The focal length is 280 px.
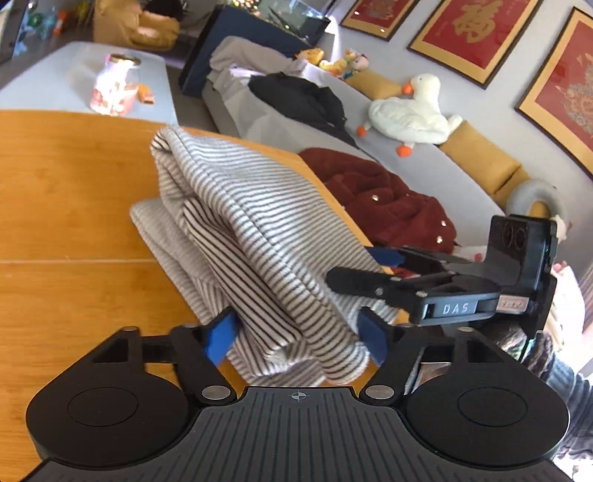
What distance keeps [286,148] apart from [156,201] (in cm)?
87.6

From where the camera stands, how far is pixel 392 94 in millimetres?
1511

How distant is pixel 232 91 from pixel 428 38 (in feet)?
4.50

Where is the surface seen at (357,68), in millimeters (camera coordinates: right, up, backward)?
(437, 1317, -1727)

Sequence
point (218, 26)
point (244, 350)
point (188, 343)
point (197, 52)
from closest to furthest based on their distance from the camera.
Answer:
point (188, 343)
point (244, 350)
point (218, 26)
point (197, 52)

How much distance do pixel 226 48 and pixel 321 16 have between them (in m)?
1.08

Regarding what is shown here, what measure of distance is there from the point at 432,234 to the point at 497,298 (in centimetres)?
53.5

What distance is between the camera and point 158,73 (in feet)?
2.91

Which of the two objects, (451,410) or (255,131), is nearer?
(451,410)

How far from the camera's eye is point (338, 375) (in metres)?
0.13

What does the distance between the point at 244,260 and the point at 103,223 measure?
134 mm

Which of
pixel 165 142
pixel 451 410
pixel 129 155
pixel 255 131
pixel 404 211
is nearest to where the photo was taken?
pixel 451 410

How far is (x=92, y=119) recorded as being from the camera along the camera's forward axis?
0.864 feet

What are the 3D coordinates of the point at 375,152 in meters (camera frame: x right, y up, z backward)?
(0.419, 0.503, -1.408)

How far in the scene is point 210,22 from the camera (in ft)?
5.69

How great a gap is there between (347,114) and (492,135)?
89.3cm

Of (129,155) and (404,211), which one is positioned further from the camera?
(404,211)

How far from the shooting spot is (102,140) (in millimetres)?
248

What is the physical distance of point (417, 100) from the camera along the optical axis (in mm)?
1375

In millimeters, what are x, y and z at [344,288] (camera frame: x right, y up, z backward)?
(30, -28, -180)

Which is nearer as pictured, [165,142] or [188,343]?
[188,343]

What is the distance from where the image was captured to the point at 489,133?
3.746 ft

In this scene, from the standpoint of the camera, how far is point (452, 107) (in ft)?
4.24
